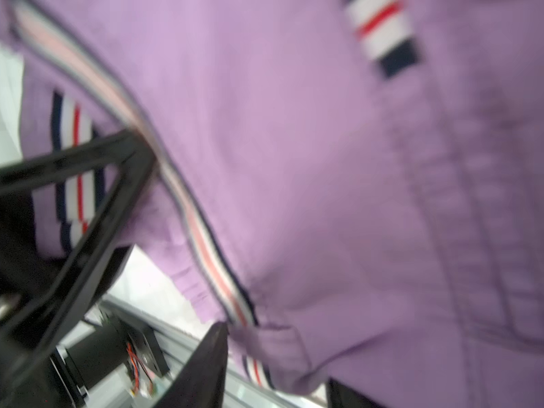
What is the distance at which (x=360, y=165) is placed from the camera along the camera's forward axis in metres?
0.067

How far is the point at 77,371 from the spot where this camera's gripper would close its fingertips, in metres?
0.321

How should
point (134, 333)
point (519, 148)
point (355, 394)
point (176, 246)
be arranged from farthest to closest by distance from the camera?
point (134, 333) > point (176, 246) > point (355, 394) > point (519, 148)

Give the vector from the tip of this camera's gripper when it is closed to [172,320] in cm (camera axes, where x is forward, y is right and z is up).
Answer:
(13.5, -10.2, -5.8)

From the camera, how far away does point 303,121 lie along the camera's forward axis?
0.067 meters

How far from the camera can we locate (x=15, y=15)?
0.076 m

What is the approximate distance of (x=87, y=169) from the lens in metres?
0.084

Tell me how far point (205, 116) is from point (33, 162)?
0.057m

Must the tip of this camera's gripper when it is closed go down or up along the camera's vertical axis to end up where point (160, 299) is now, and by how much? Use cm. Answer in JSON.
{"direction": "down", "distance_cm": 3.9}

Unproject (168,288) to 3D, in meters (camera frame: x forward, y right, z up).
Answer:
(0.213, -0.095, -0.072)

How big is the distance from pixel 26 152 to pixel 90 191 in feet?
0.082

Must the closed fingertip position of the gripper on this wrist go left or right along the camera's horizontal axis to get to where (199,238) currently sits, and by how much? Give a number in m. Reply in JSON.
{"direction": "left", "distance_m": 0.037}

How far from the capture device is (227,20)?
2.52 inches

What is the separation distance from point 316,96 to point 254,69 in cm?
2.0

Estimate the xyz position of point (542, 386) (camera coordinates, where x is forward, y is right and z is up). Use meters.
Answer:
(0.061, 0.074, -0.047)

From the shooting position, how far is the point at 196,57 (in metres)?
0.072

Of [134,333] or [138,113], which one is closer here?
[138,113]

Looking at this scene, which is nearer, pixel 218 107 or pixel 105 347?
pixel 218 107

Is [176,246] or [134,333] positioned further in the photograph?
[134,333]

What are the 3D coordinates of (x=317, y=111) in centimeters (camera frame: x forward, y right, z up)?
(6.5, 1.3, 2.4)

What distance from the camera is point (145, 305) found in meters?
0.270

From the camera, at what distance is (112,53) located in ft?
0.274

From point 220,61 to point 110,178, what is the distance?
2.47 inches

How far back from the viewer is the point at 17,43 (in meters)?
0.078

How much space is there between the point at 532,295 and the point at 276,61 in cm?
9.0

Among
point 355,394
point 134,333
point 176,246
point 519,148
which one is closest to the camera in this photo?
point 519,148

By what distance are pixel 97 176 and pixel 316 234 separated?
0.087 m
